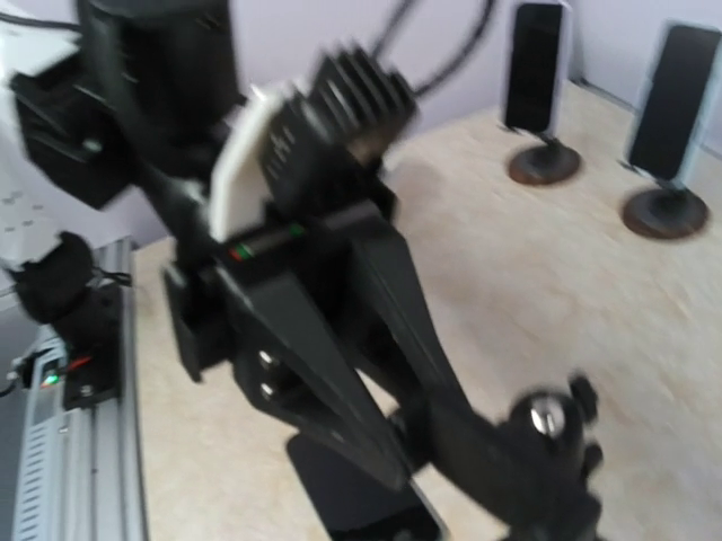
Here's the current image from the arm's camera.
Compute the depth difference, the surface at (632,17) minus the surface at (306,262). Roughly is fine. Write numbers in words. forty-nine centimetres
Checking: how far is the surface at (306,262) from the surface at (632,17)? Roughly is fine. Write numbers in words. seventy-two centimetres
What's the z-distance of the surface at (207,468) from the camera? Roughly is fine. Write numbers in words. forty-six centimetres
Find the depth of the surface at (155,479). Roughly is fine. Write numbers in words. forty-seven centimetres
